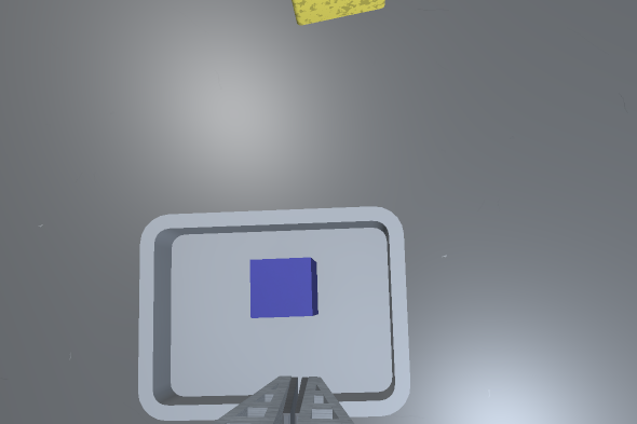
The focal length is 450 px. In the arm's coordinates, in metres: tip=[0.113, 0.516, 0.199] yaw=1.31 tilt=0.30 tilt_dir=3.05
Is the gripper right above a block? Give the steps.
Block: pixel (283, 287)
Where the gripper would land: (332, 346)
Error right in the image ≈ -0.024 m
Error up in the image ≈ 0.033 m
Image right, in the arm's axes = (cos(yaw), sin(yaw)) = (cos(1.31), sin(1.31)) = (0.258, 0.966)
Image up, in the arm's axes = (-sin(yaw), cos(yaw)) = (-0.966, 0.258)
Move = error right × image right + error up × image up = -0.024 × (0.258, 0.966) + 0.033 × (-0.966, 0.258) = (-0.038, -0.015) m
New position = tip + move = (0.113, 0.516) + (-0.038, -0.015) = (0.075, 0.501) m
Distance to move = √((-0.038)² + (-0.015)²) = 0.041 m
Lined up (within 0.02 m)? 0.041 ≥ 0.02, so no
